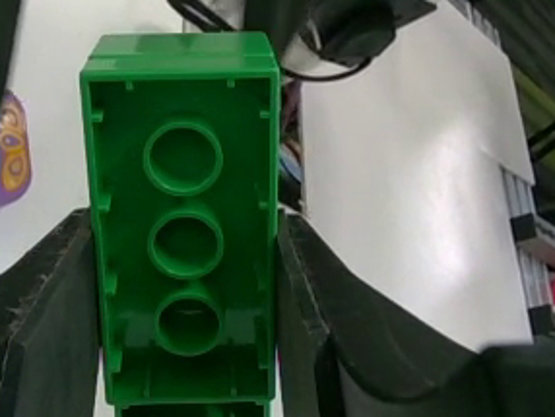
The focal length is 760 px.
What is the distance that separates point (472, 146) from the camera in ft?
2.919

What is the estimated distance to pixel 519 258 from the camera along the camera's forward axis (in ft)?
2.920

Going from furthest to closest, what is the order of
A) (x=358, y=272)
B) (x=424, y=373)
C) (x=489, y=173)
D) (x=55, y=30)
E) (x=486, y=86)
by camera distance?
(x=486, y=86) → (x=489, y=173) → (x=358, y=272) → (x=55, y=30) → (x=424, y=373)

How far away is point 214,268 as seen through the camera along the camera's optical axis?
0.138 metres

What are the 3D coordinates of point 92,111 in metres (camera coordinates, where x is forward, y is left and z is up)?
(0.122, 0.030, 0.016)

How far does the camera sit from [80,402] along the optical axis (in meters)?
0.116

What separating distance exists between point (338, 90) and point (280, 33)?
1.757ft

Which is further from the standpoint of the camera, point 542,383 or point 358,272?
point 358,272

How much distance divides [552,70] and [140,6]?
12.722ft

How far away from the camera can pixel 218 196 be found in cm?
13.2

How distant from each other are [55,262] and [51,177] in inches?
12.33

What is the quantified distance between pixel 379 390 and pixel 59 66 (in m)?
0.410

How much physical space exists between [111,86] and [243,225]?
3.3cm

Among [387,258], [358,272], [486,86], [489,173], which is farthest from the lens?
[486,86]

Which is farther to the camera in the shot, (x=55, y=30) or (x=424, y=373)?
(x=55, y=30)

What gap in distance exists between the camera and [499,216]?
2.902 feet

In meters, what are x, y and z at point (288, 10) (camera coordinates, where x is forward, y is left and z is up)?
(0.153, -0.002, 0.041)

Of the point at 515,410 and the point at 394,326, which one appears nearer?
the point at 515,410

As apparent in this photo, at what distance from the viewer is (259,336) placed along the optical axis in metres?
0.143

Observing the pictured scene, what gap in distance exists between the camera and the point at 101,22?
47.6 centimetres

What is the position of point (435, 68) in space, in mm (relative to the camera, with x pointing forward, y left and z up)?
(882, -182, 162)

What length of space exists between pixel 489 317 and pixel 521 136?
0.346 meters

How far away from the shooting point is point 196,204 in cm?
13.2
